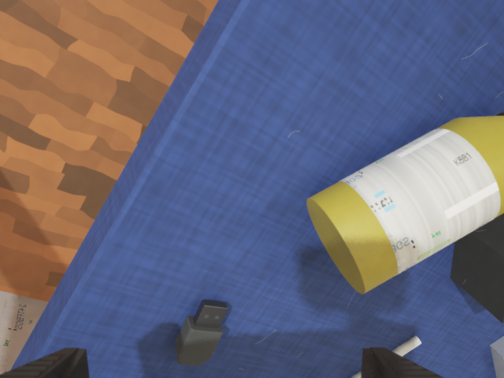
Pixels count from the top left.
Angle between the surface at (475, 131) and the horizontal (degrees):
77 degrees
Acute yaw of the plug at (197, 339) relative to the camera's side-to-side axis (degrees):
65 degrees
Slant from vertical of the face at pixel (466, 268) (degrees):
0 degrees
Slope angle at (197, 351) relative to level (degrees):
0 degrees
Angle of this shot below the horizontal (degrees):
57 degrees
